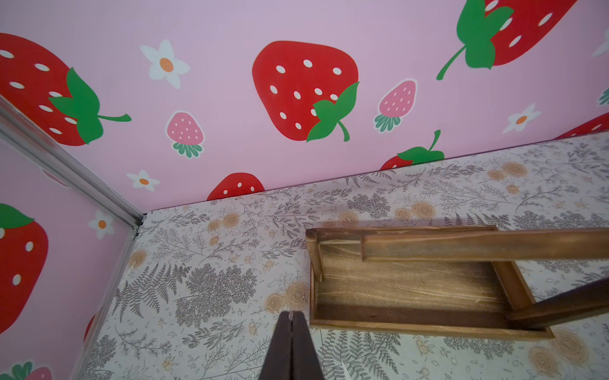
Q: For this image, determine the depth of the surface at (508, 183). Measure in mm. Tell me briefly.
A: The estimated depth of the surface at (508, 183) from the camera is 431 mm.
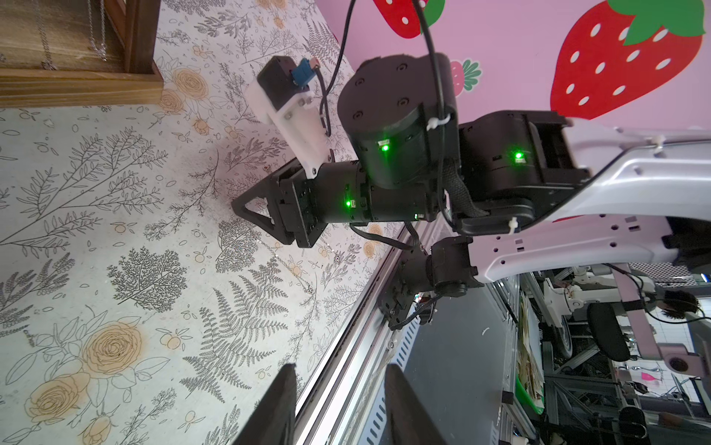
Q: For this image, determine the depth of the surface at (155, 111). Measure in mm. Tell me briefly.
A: The estimated depth of the surface at (155, 111) from the camera is 280 mm.
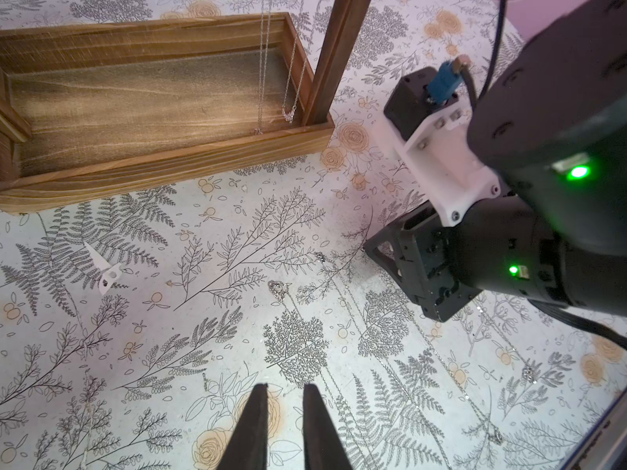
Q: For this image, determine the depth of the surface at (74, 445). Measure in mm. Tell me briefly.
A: The estimated depth of the surface at (74, 445) from the camera is 172 mm.
